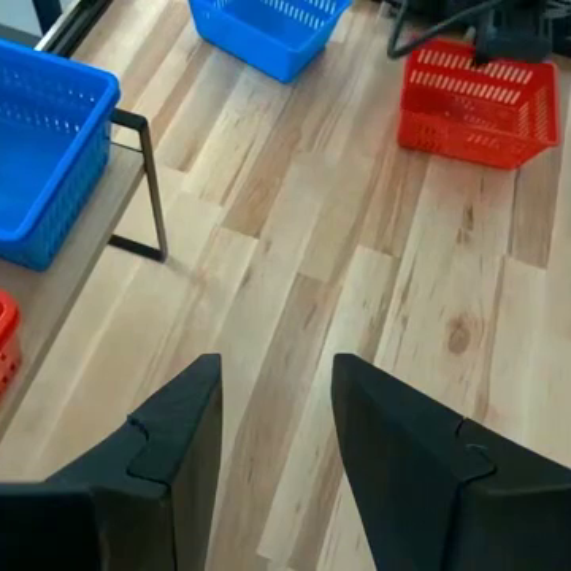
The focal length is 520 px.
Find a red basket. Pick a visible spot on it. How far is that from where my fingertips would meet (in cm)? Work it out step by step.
Where the fingertips would meet: at (286, 379), depth ≈ 11.0 cm
Red basket: at (479, 113), depth ≈ 55.9 cm
Ahead = object depth − fingertip depth = 55.9 − 11.0 = 44.9 cm
Right of the fingertips ≈ 25.5 cm
Down from the fingertips ≈ -21.3 cm
Straight-line distance = √(ahead² + right² + down²) = √(44.9² + 25.5² + (-21.3)²) = 55.9 cm
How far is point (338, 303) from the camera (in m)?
0.46
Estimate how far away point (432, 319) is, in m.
0.46
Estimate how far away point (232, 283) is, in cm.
46.5
